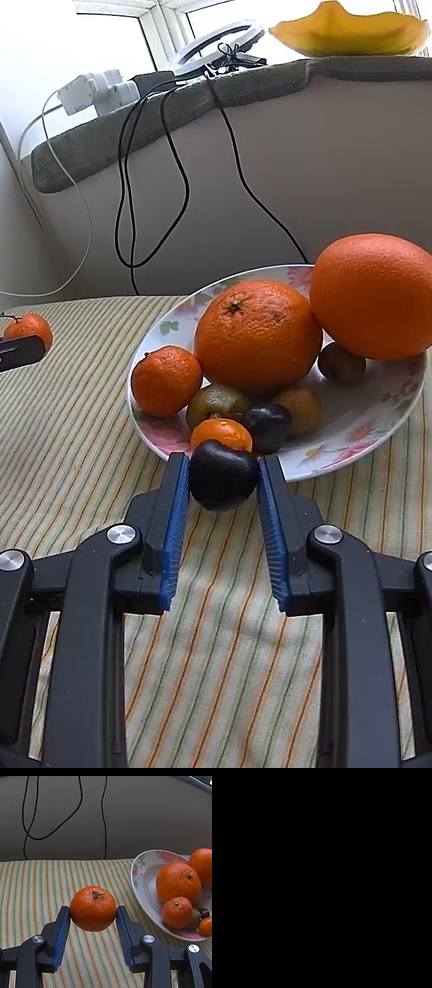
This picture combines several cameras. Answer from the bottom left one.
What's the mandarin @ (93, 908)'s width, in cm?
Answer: About 3.5 cm.
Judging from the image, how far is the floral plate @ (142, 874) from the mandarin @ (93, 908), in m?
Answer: About 0.148 m.
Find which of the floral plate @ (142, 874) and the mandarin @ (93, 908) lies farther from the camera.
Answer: The floral plate.
